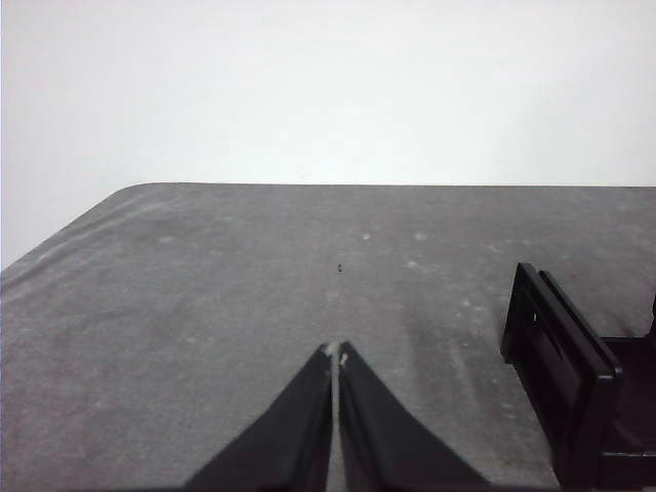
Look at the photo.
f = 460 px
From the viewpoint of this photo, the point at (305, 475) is 8 centimetres away.
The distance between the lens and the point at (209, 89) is 70 centimetres.
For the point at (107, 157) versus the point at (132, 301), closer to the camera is the point at (132, 301).
